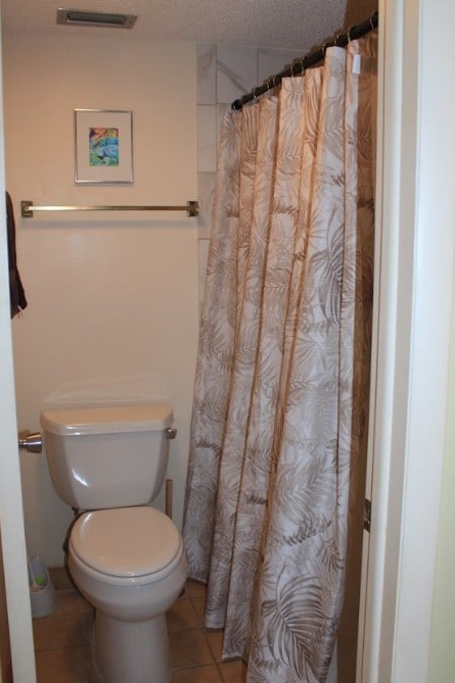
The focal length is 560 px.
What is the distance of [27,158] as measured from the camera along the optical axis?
6.99 ft

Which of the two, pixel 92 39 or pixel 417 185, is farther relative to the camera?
pixel 92 39

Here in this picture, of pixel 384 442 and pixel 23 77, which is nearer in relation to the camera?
pixel 384 442

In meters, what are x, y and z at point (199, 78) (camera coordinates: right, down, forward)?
(-0.11, -1.07, 2.23)

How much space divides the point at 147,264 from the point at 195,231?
0.80 ft

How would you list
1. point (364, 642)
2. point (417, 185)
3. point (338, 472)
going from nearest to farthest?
point (417, 185), point (364, 642), point (338, 472)

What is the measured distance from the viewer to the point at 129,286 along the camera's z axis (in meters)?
2.28

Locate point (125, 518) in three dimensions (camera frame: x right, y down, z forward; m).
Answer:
(-0.37, 0.64, 2.04)

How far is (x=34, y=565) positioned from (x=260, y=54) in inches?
88.5

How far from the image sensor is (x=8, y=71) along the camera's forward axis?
2.08 meters

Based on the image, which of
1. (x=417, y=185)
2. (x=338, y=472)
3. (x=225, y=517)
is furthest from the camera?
(x=225, y=517)

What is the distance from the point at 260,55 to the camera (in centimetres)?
228

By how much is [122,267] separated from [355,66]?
1233 mm

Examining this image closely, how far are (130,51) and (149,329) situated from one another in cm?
110

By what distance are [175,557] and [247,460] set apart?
384mm

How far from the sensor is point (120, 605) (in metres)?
1.73

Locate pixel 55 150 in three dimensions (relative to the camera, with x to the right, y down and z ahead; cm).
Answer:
(-67, -74, 215)

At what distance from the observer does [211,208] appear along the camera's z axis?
231cm

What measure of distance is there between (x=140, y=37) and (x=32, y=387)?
1.44 metres

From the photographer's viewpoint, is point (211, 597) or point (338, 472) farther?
point (211, 597)

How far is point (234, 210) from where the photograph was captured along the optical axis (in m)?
2.16

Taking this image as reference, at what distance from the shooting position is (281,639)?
1.58 m

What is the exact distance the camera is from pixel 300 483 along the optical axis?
154cm
